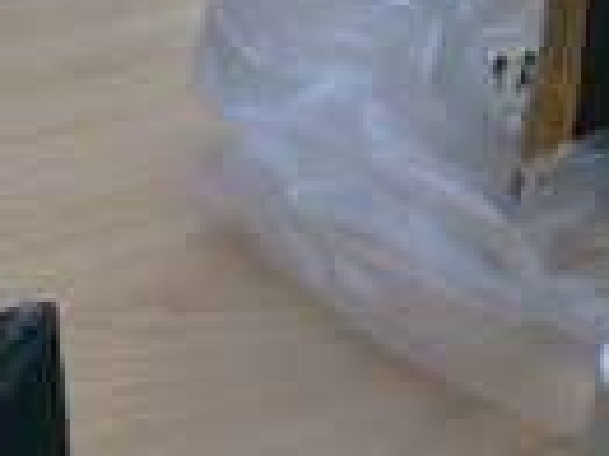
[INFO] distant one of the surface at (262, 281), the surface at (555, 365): The surface at (262, 281)
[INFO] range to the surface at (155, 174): 34.5 centimeters
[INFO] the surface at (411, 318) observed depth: 24.2 centimeters
